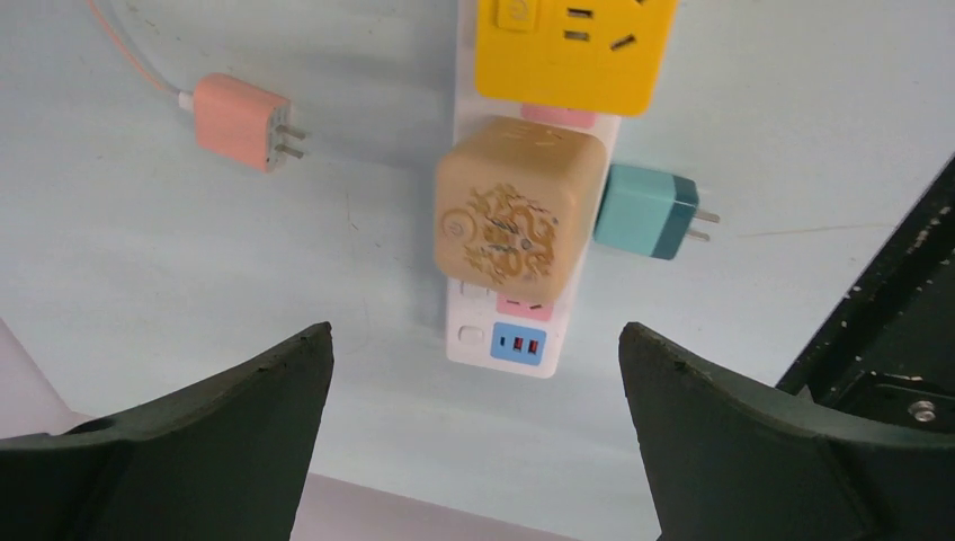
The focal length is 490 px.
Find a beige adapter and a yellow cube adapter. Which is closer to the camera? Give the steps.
Beige adapter: pixel (521, 171), depth ≈ 17.5 cm
Yellow cube adapter: pixel (568, 55), depth ≈ 15.3 cm
Depths: 15.3 < 17.5
Closer: yellow cube adapter
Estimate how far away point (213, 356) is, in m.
0.454
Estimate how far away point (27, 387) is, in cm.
52.2
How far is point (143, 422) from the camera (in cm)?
7.3
